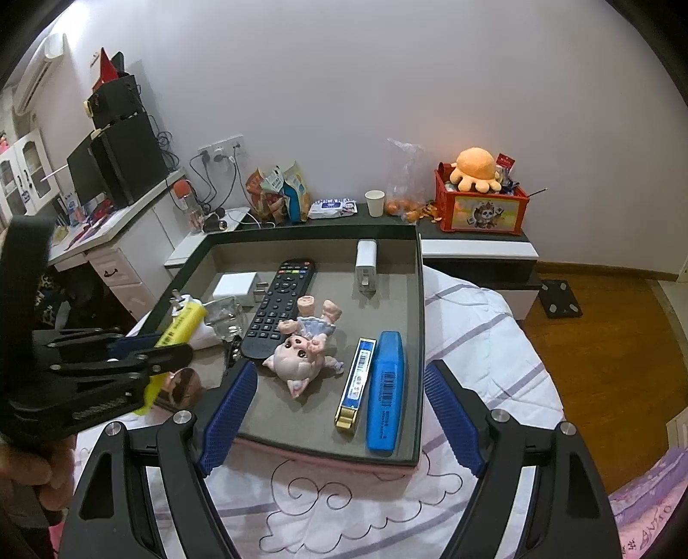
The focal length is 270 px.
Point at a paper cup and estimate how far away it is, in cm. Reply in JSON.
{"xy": [375, 202], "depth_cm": 95.8}
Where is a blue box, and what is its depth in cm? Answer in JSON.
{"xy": [357, 383], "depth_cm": 19.9}
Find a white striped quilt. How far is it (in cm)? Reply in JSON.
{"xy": [473, 327], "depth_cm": 23.7}
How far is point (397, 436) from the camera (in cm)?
17.9
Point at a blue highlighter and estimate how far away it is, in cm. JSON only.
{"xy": [386, 396], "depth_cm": 19.3}
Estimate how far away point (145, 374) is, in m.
0.122
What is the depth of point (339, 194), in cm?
107.5
